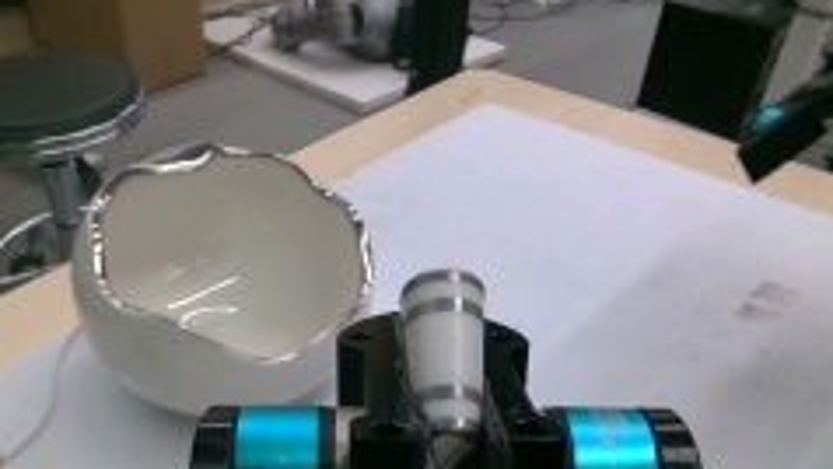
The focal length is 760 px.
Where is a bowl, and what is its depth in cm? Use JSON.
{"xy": [222, 246], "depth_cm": 38.9}
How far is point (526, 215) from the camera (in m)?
0.538
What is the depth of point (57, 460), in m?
0.337
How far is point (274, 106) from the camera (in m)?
2.231
